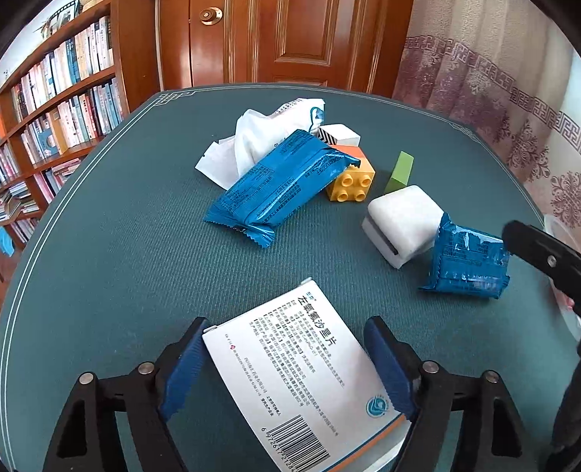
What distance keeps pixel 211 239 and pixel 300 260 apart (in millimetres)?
63

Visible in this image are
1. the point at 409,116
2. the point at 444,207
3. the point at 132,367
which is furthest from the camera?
the point at 409,116

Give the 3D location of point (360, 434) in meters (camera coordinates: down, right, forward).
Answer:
(0.081, 0.029, 0.068)

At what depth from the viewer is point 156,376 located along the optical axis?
0.200 ft

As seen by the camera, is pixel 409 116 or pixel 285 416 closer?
pixel 285 416

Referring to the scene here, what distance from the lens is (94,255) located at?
139 millimetres

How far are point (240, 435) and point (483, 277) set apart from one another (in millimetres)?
184

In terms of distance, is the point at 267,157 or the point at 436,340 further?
the point at 267,157

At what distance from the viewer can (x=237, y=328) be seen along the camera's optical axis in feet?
0.32

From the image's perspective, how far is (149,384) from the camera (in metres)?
0.06

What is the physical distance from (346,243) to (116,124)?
2.923 feet

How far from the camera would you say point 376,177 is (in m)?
0.22

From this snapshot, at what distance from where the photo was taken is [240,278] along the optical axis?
13.9 cm

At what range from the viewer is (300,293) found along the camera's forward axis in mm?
111

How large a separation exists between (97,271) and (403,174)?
0.26m

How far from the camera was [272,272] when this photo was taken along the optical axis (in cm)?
14.4

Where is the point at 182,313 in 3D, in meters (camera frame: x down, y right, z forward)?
(0.044, -0.063, 0.121)

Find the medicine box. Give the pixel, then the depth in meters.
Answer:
(307, 373), 0.087 meters
